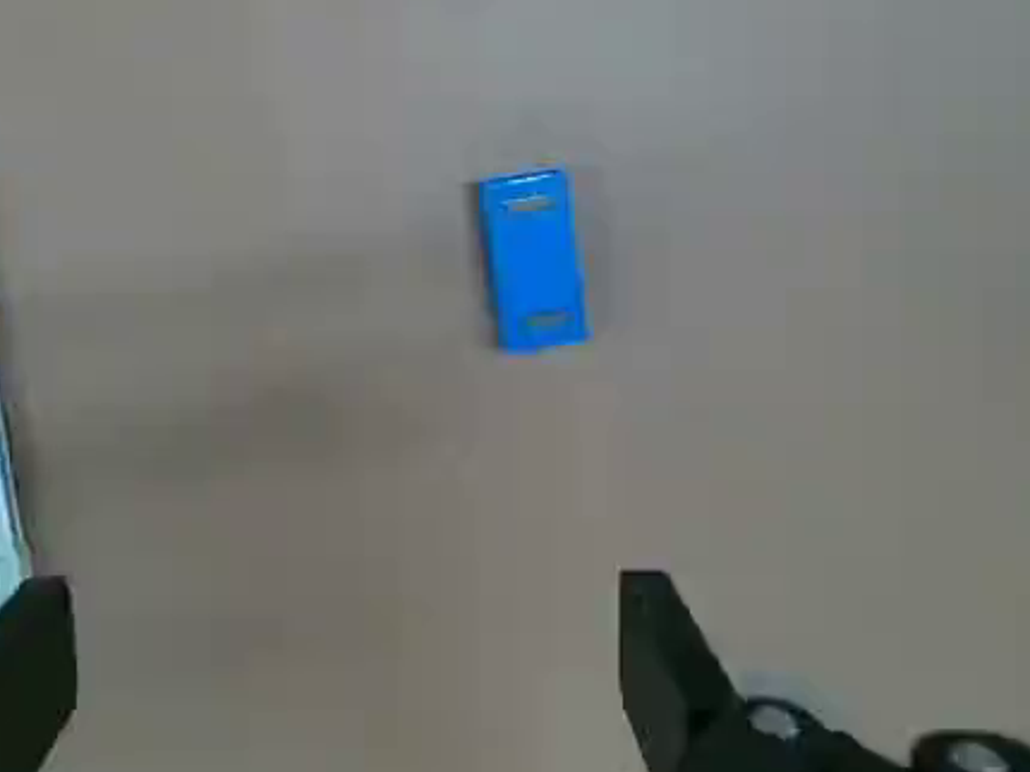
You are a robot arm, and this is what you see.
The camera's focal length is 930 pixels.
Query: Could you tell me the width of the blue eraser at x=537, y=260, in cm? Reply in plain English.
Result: From the image, the width of the blue eraser at x=537, y=260 is estimated at 6.0 centimetres.
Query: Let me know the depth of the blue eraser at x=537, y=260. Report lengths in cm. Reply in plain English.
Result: In this image, the depth of the blue eraser at x=537, y=260 is roughly 56.7 centimetres.
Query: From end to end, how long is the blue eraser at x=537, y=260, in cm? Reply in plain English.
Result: The physical length of the blue eraser at x=537, y=260 comes to roughly 11.2 centimetres.
